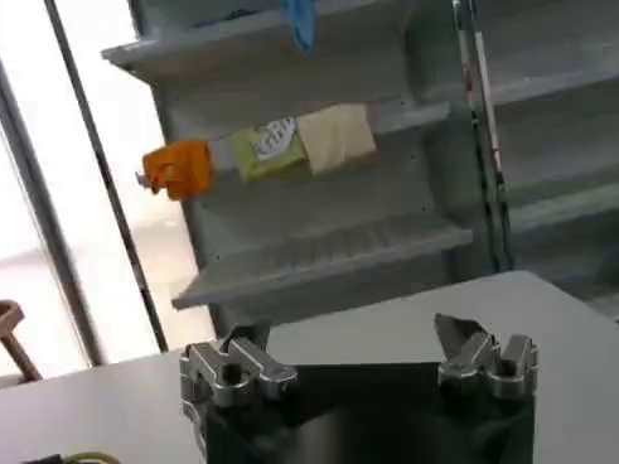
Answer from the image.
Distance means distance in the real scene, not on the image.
### Straight-line distance, the spot at pixel (256,197) to the spot at pixel (165,402)?
around 1.1 m

### Please tell me the depth of the spot at pixel (100,194) as seen from the camera.
around 1.8 m

### Distance from the spot at pixel (601,68) to the spot at pixel (610,115)?
around 0.5 m

### Could you estimate how much farther the spot at pixel (112,222) is from the camera than the spot at pixel (569,242)?
around 0.4 m

### More than 0.3 m between the camera and the spot at pixel (165,402)?
yes

### From where this photo was taken, how far away is the spot at pixel (601,68)?
around 1.1 m

